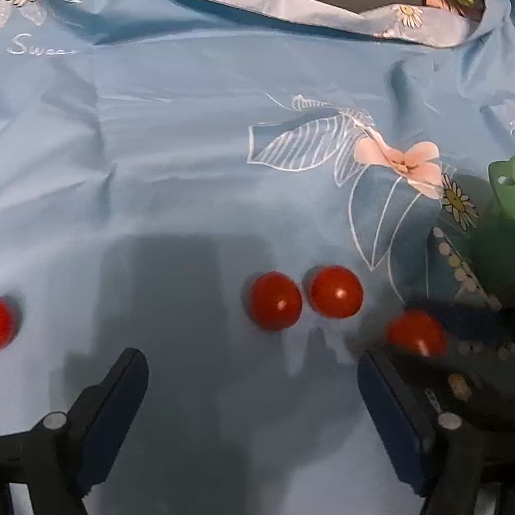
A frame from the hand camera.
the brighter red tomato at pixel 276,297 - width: 24 millimetres
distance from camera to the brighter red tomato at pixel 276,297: 152 millimetres
